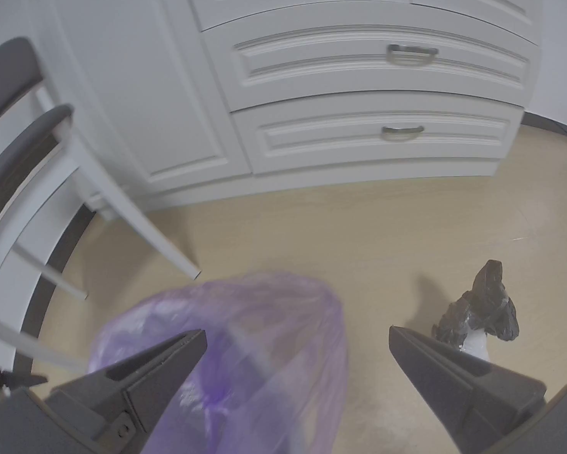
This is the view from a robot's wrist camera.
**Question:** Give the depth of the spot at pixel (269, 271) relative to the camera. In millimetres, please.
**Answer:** Somewhere near 437 millimetres.

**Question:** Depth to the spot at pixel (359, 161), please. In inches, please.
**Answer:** I'd estimate 19.8 inches.

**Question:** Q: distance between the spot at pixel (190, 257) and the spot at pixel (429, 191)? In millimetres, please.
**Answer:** It comes to 698 millimetres.

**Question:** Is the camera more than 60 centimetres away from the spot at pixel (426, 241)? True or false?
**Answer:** False

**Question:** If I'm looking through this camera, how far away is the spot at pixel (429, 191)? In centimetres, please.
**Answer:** I'd estimate 48.0 centimetres.

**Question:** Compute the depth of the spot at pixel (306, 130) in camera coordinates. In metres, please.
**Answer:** Roughly 0.440 metres from the viewpoint.

